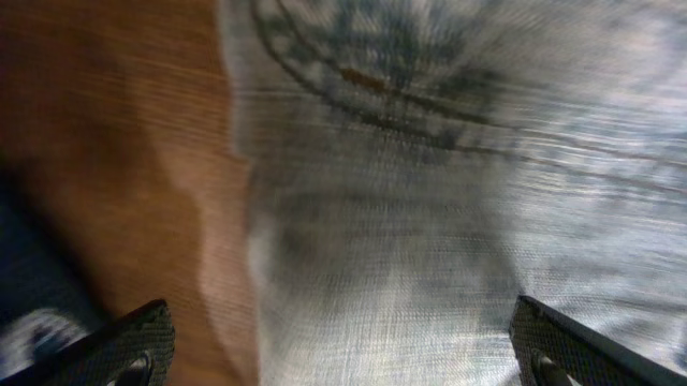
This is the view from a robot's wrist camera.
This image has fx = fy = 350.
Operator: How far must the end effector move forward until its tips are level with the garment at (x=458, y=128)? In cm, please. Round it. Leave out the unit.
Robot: 4
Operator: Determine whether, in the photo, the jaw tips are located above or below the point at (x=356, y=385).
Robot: above
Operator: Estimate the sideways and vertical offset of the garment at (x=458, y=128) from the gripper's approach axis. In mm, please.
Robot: right: 38 / up: 41
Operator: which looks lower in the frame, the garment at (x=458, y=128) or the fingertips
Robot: the fingertips
